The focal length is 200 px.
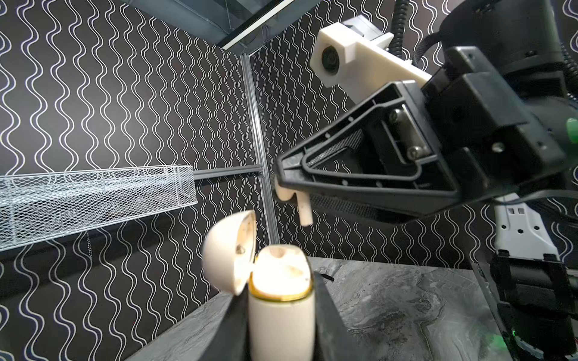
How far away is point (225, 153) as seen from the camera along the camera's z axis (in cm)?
90.0

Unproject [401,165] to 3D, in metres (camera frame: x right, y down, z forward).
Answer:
(0.057, -0.003, 0.099)

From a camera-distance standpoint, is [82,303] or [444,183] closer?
[444,183]

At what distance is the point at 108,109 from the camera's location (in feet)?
1.852

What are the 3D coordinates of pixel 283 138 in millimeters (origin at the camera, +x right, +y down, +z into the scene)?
(-5, -147, 981)

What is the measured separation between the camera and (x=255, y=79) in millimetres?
1057

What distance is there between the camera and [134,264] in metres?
0.562

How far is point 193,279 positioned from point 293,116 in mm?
723

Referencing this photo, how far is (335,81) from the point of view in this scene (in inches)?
6.23

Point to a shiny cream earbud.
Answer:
[304, 211]

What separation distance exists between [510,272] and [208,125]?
91.7 centimetres

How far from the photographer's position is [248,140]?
3.392 ft

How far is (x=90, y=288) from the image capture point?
1.584ft

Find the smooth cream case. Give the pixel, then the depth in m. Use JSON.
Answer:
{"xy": [281, 331], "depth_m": 0.058}

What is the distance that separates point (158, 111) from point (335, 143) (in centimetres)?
75.1

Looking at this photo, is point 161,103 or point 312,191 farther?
point 161,103

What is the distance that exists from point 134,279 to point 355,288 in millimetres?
627

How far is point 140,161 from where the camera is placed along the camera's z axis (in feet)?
2.014

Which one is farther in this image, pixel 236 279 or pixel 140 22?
pixel 140 22
